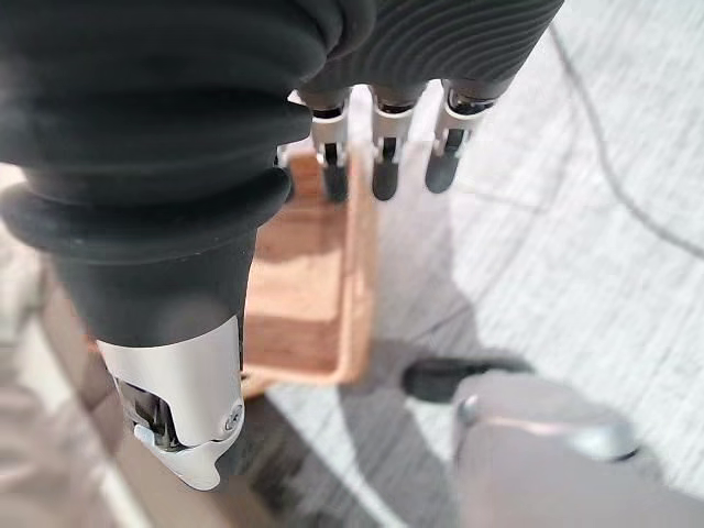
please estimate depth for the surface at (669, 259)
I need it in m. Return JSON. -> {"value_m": 0.461}
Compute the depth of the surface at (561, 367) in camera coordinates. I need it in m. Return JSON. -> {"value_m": 0.471}
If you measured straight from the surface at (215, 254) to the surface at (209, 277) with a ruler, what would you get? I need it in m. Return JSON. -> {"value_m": 0.006}
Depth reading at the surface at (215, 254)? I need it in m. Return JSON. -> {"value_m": 0.073}
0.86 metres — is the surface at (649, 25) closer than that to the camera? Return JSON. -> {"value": true}
